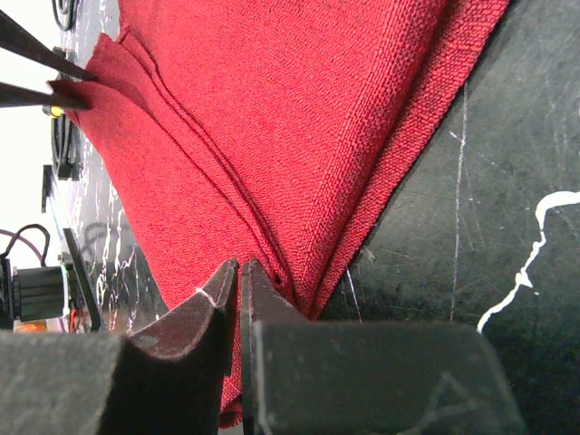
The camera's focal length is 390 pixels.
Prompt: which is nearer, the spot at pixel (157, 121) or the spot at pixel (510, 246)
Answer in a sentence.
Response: The spot at pixel (510, 246) is closest.

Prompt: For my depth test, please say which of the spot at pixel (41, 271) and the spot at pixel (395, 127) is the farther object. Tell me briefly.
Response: the spot at pixel (41, 271)

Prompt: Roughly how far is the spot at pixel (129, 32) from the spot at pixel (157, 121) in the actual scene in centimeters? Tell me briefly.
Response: Straight line: 9.1 cm.

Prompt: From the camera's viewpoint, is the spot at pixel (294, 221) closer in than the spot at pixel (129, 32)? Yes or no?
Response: yes

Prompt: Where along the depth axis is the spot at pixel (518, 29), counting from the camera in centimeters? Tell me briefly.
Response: Maybe 8.5 cm.

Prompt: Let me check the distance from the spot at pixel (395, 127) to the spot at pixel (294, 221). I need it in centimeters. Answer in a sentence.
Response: I'd say 4.4 cm.

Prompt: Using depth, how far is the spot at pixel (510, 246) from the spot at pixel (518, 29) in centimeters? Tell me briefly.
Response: Around 4.5 cm.

